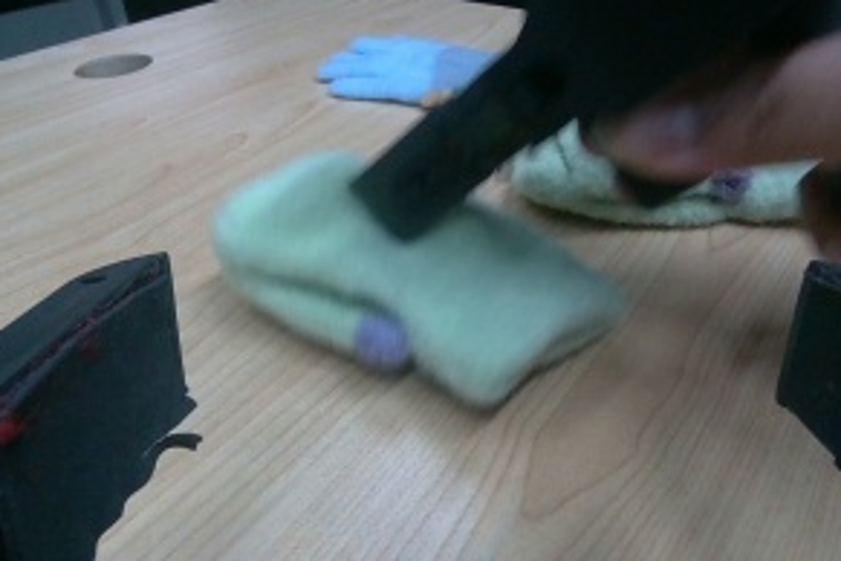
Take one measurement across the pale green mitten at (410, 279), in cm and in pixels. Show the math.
Actual size ≈ 11.3 cm
Opposite edges: (222, 205), (579, 346)
Size in pixels = √((579 - 222)² + (346 - 205)²) = 384 px
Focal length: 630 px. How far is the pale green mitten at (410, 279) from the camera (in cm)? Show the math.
Depth = focal length × actual size / size in pixels = 630 × 11.3 / 384 = 18.5 cm
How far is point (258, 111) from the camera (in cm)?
34.3
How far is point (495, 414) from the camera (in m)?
0.166
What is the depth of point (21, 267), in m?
0.230
